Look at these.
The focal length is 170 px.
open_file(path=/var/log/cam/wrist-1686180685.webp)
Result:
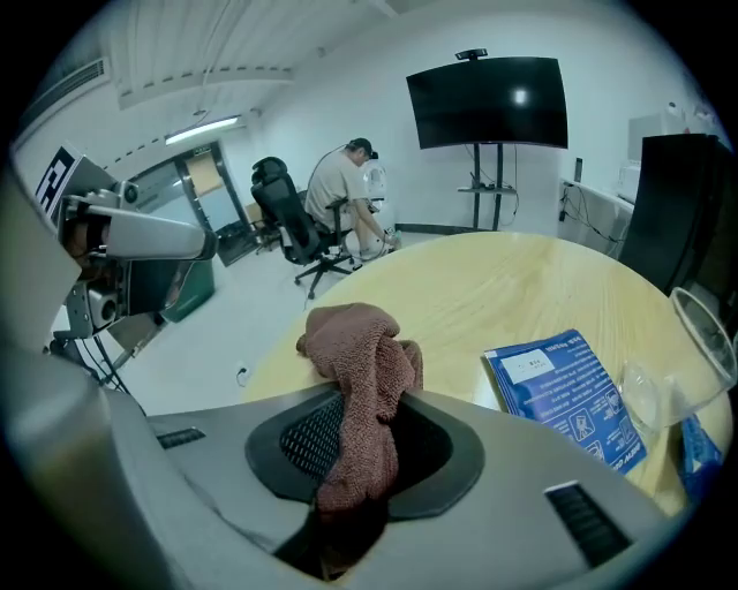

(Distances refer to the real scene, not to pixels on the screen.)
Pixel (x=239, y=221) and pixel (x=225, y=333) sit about 5.0 m from each other.
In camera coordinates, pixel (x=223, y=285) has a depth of 3.4 m.
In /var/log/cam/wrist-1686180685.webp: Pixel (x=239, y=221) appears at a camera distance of 5.2 m.
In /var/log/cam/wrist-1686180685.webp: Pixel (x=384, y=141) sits 2.8 m from the camera.
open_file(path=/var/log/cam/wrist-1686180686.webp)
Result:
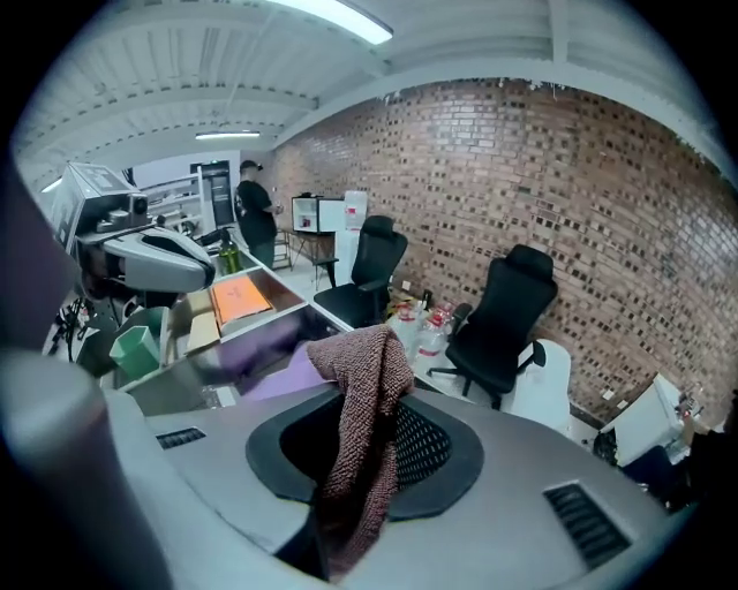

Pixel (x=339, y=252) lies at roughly 2.8 m from the camera.
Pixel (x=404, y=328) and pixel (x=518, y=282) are 1.1 m apart.
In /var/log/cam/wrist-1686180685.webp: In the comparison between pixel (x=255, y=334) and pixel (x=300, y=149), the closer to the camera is pixel (x=255, y=334).
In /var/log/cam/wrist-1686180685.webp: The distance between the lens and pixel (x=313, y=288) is 2.3 m.
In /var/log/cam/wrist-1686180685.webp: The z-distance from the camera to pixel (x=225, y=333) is 2.1 m.
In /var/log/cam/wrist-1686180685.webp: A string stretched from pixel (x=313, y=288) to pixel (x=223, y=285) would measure 2.7 m.
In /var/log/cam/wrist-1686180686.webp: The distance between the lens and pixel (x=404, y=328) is 1.6 m.
